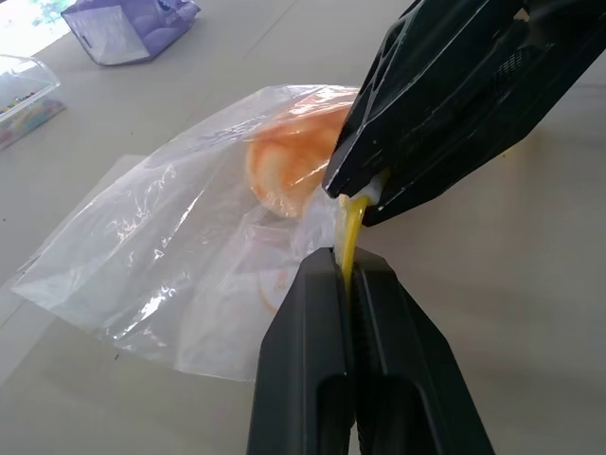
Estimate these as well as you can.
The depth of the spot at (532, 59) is 7 centimeters.
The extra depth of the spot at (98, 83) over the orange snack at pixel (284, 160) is 23 centimeters.
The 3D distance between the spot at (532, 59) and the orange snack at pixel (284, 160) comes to 12 centimeters.
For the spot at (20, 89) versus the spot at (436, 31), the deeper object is the spot at (20, 89).
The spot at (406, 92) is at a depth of 7 centimeters.
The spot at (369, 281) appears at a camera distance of 7 centimeters.
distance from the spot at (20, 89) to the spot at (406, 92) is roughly 47 centimeters
